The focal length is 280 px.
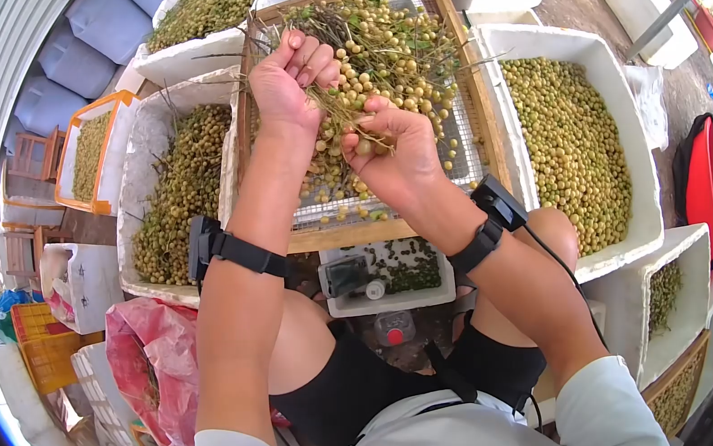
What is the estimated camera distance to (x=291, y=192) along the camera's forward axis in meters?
0.263

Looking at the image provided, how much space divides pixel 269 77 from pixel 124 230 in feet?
2.184

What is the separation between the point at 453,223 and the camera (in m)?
0.258

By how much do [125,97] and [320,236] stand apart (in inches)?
32.74

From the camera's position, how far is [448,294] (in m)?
0.584

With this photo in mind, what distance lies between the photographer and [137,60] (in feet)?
2.003

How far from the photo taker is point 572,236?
283mm

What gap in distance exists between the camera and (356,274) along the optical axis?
75.5cm

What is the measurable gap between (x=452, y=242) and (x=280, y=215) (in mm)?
170

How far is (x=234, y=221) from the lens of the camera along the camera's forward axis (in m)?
0.240

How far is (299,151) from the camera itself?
0.266 metres

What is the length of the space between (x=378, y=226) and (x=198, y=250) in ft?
0.883

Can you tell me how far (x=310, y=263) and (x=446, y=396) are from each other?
1.671 feet

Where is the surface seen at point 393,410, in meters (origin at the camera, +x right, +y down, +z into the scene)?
(0.058, 0.299, 0.362)

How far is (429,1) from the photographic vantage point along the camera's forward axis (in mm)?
454

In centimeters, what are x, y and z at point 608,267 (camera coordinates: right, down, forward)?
(50.9, 10.4, 38.1)

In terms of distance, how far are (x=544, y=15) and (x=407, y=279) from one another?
117.9 cm

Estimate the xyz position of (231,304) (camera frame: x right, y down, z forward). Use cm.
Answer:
(-10.7, 7.1, 21.3)
